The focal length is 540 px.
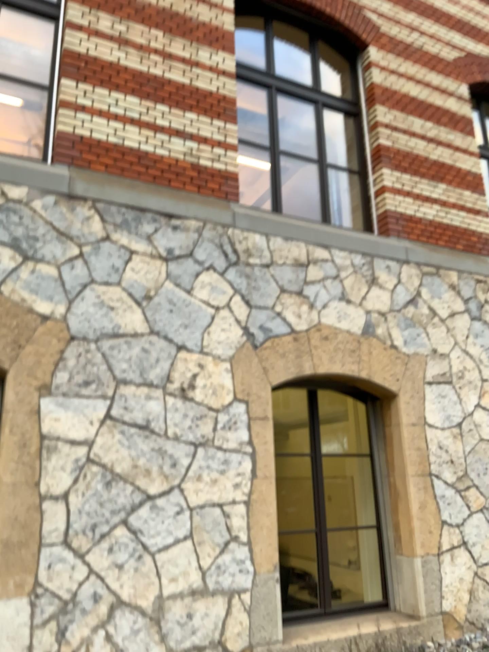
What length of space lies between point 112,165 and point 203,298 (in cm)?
130

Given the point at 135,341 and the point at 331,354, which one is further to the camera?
the point at 331,354

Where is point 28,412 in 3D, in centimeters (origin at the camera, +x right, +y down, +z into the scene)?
(-139, 60, 351)

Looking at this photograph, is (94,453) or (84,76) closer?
(94,453)

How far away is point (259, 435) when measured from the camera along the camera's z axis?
4.20m

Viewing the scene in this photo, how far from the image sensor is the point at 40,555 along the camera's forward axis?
3.33 meters

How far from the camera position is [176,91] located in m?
4.86

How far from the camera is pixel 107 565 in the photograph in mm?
3488

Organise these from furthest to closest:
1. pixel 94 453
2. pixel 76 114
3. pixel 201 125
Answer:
pixel 201 125 > pixel 76 114 > pixel 94 453

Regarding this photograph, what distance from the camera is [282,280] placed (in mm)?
4715

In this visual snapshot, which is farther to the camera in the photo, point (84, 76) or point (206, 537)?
point (84, 76)

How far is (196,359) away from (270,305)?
842 mm

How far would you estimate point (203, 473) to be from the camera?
394cm

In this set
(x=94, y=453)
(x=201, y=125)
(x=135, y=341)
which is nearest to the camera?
(x=94, y=453)

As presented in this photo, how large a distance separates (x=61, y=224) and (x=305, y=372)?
7.37 feet

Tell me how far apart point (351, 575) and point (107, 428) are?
263cm

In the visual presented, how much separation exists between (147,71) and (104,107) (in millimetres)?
578

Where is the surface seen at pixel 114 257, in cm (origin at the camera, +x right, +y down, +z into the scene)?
(-96, -46, 407)

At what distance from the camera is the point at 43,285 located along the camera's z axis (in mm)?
3777

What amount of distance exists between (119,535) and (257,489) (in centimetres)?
106

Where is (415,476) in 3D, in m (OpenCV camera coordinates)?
(1.49, 1.36, 4.72)

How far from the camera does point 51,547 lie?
337cm

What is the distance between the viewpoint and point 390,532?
15.8ft
